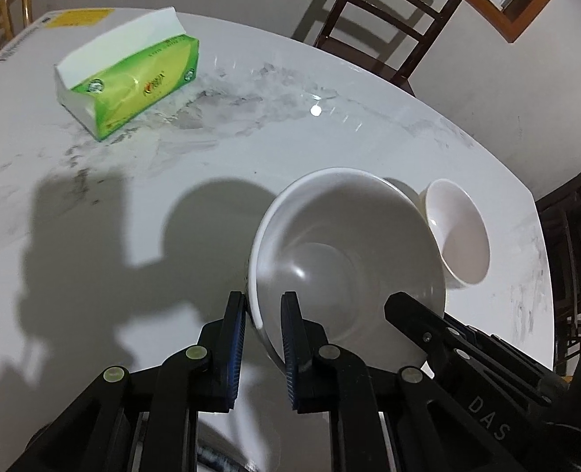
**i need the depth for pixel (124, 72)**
Approx. 171 mm

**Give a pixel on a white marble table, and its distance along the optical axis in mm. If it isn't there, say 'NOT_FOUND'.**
(44, 217), 158 mm

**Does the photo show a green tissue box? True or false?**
True

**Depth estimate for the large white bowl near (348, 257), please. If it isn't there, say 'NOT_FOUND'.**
Approx. 172 mm

